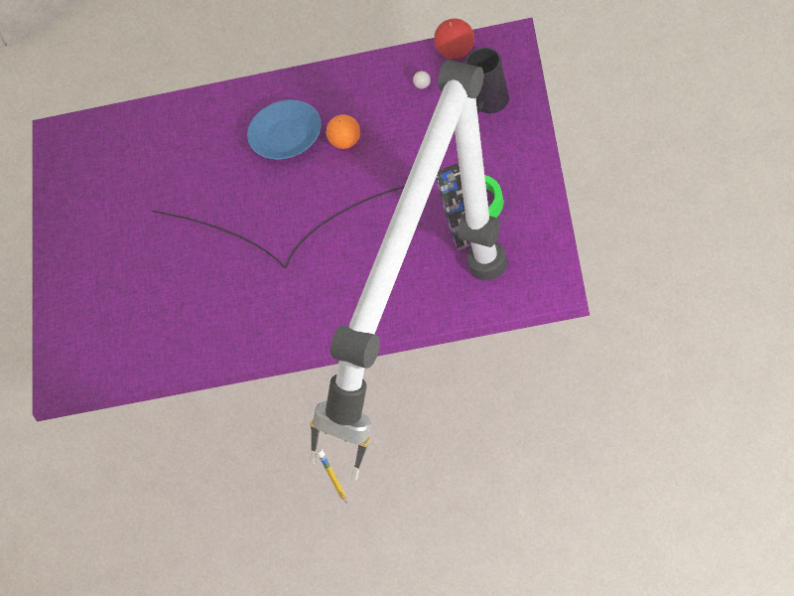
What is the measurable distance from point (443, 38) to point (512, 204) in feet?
1.257

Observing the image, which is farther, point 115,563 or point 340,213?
point 115,563

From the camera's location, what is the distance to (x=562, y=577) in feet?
13.527

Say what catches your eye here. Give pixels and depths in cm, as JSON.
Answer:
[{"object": "plate", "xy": [284, 129], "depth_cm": 392.0}, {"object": "ball", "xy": [421, 79], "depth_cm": 389.2}]

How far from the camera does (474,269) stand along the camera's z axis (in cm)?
361.9

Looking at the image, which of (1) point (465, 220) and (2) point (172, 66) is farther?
(2) point (172, 66)

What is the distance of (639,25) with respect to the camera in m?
4.901

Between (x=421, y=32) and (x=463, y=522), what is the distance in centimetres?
135.6

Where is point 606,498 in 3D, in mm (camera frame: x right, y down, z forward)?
(427, 407, 4205)

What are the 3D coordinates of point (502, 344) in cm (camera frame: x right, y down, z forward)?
(22.8, 10.0, 446.4)

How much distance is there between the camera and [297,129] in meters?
3.914

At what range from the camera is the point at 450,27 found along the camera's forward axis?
3.897 metres

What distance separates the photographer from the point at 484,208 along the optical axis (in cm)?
351.2

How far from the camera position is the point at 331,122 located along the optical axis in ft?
12.595

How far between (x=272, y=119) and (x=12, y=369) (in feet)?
3.587

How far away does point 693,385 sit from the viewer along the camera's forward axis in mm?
4316

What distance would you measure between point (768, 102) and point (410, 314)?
1.429 m
